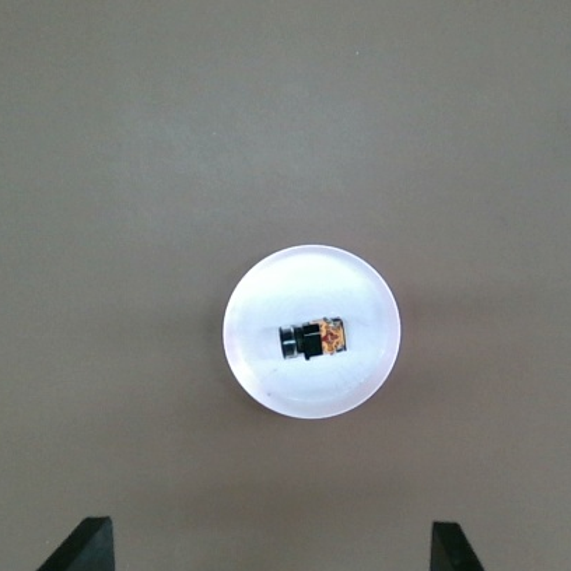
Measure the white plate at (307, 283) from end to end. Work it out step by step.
True size ≈ 18.4 cm
Edge pixels: (223, 331), (399, 331)
Size in pixels = 399 - 223 = 176 px
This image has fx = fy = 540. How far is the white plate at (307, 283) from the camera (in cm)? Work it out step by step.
Depth = focal length * true size / size in pixels = 540 * 18.4 / 176 = 56.5 cm
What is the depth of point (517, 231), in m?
0.571
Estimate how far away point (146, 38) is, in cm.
51.6
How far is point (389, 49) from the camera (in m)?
0.528
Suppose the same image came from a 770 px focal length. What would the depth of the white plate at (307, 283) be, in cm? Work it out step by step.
Depth = focal length * true size / size in pixels = 770 * 18.4 / 176 = 80.5 cm
